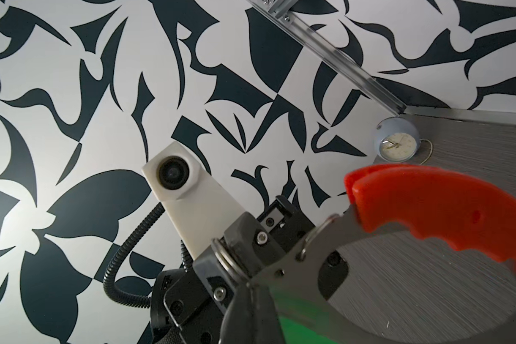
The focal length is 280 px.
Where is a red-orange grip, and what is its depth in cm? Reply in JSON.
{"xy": [448, 205], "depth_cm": 10.7}
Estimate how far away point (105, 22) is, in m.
0.613
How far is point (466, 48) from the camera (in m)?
0.437
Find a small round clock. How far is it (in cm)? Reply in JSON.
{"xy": [397, 140], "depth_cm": 58.0}
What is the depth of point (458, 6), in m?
0.375
